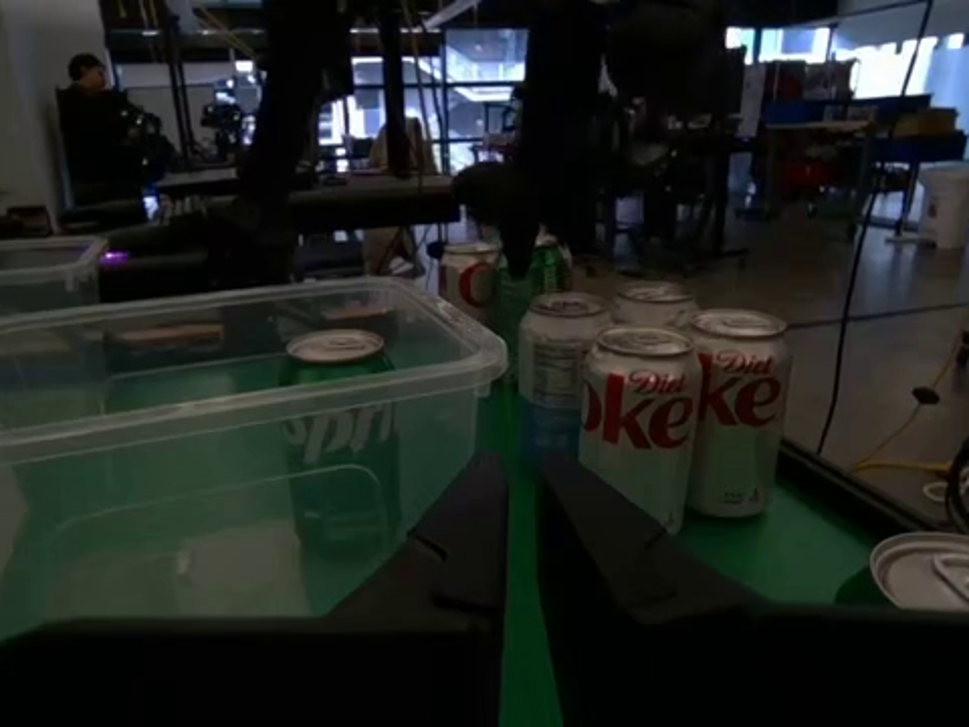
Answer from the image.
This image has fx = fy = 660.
- A scanner reads this picture one horizontal line at a time, beginning with the top line. Which of the pale can located at (566, 320) or the green soda can located at (342, 443) does it reach first?
- The pale can.
- In top-left-origin pixel coordinates, would checking whether the y of the green soda can located at (342, 443) is below the y of the pale can located at (566, 320) numerically return true?
- No.
- If a sheet were pulled sideways across the picture so it covered the green soda can located at (342, 443) before the pale can located at (566, 320), which side would it come from, right or left?
- Left.
- In a mirror-image copy of the picture, is the red-and-white soda can located at (642, 374) farther left than the green soda can located at (342, 443)?
- Yes.
- Would a camera move just long enough to touch the green soda can located at (342, 443) be too short to touch the pale can located at (566, 320)?
- Yes.
- If a function returns true when its first argument is farther from the camera, does `check(the green soda can located at (342, 443), the pale can located at (566, 320))` return true?
- No.
